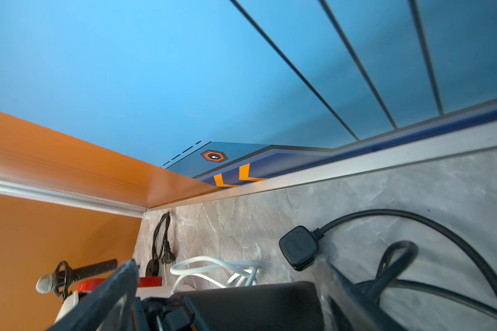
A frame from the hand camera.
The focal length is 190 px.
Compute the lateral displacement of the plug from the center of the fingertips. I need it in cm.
Right by 9.4 centimeters

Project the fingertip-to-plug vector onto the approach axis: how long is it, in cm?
Approx. 11.1 centimeters

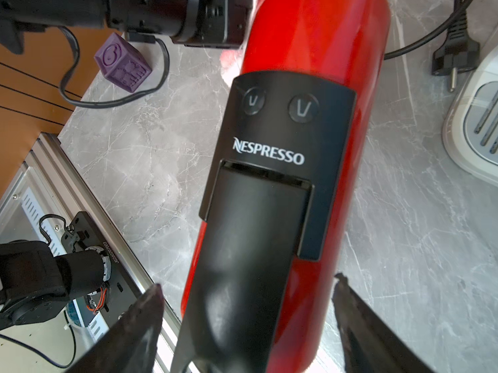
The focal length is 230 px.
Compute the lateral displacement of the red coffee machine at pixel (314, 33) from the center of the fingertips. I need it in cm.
Right by 2.9 centimeters

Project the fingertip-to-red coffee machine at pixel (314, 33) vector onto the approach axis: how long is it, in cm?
Approx. 5.6 centimeters

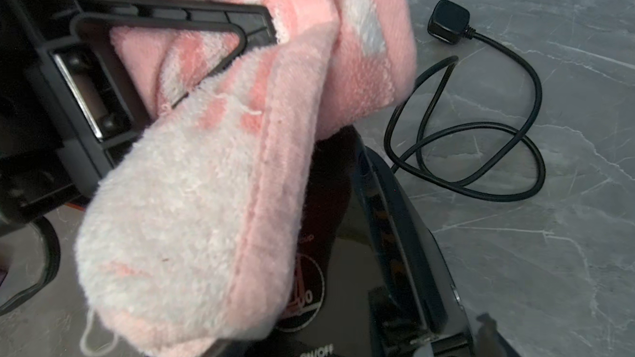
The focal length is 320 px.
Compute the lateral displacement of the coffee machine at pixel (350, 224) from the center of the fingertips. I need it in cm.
Left by 0.4 centimeters

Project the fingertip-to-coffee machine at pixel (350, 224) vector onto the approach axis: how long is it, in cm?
Approx. 2.6 centimeters

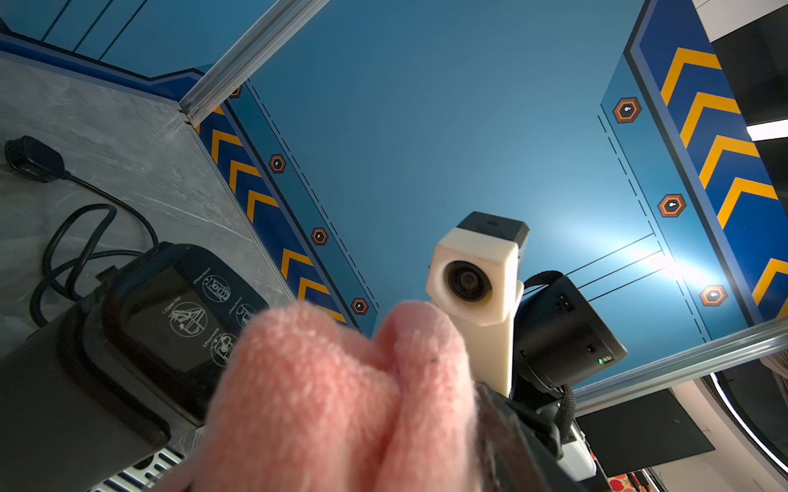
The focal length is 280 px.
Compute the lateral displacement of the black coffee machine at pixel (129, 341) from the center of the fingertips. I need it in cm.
Left by 15.1 centimeters

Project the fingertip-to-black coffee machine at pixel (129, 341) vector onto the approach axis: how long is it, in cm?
Approx. 5.8 centimeters

